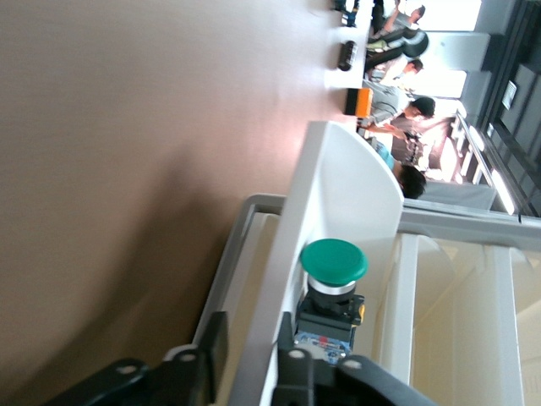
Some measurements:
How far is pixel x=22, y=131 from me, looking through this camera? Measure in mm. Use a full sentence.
Relative to the camera, pixel x=22, y=131 sits at a depth of 111 mm.
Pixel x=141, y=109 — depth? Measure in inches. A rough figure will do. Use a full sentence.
From the lens, pixel x=141, y=109 is about 6 in away.
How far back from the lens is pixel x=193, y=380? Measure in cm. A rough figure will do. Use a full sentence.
The depth of pixel x=193, y=380 is 10 cm.
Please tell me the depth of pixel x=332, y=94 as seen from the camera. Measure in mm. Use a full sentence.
In this image, the depth of pixel x=332, y=94 is roughly 722 mm.
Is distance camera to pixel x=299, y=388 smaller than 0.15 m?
Yes.
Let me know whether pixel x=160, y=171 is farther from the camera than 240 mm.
No.
